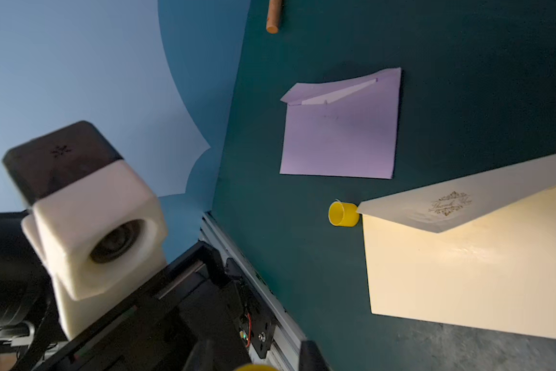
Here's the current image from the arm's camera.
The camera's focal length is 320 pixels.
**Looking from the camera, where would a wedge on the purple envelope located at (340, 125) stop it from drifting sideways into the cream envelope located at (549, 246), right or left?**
right

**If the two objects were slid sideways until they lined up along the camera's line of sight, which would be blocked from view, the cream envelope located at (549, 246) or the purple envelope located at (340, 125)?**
the purple envelope

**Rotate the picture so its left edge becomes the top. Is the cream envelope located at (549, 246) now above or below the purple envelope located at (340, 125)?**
below

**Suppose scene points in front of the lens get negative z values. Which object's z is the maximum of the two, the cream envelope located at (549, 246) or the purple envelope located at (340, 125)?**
the cream envelope

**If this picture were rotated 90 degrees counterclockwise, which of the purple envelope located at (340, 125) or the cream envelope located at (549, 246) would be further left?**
the purple envelope

